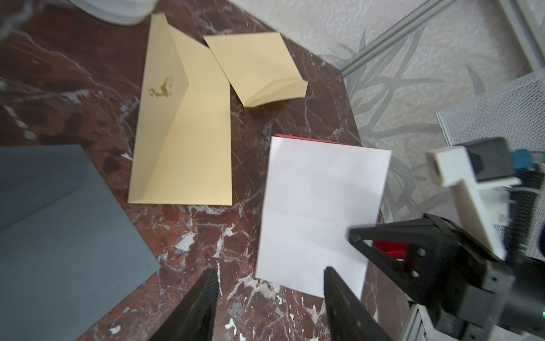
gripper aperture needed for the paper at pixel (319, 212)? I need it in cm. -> The paper at pixel (319, 212): about 11.3 centimeters.
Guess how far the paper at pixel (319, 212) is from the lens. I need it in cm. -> 21.7 centimeters, roughly.
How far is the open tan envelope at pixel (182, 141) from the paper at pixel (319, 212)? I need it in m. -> That's roughly 0.177 meters.
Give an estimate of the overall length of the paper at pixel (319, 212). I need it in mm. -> Approximately 167 millimeters.
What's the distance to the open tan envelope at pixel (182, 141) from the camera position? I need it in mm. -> I'd estimate 227 millimeters.
